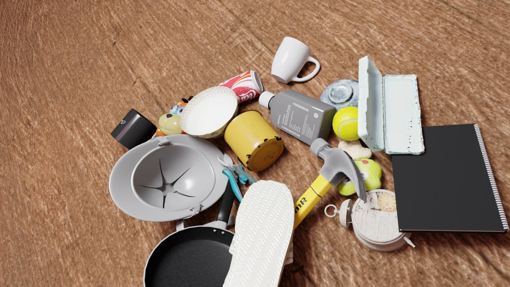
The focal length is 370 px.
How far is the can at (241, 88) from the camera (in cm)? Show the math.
Edges: (219, 85), (253, 70)
Real size ≈ 9.1 cm
Apparent size = √((253 − 219)² + (85 − 70)²) = 37 px
Distance from the camera = focal length × real size / apparent size = 370 × 9.1 / 37 = 91.0 cm
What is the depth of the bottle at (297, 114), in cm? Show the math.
Edges: (258, 99), (331, 128)
Real size ≈ 16.6 cm
Apparent size = √((331 − 258)² + (128 − 99)²) = 79 px
Distance from the camera = focal length × real size / apparent size = 370 × 16.6 / 79 = 77.7 cm
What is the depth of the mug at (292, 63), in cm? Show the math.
Edges: (271, 64), (320, 65)
Real size ≈ 11.3 cm
Apparent size = √((320 − 271)² + (65 − 64)²) = 49 px
Distance from the camera = focal length × real size / apparent size = 370 × 11.3 / 49 = 85.3 cm
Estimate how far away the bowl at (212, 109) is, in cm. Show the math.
Edges: (181, 113), (237, 113)
Real size ≈ 12.7 cm
Apparent size = 237 − 181 = 56 px
Distance from the camera = focal length × real size / apparent size = 370 × 12.7 / 56 = 83.9 cm
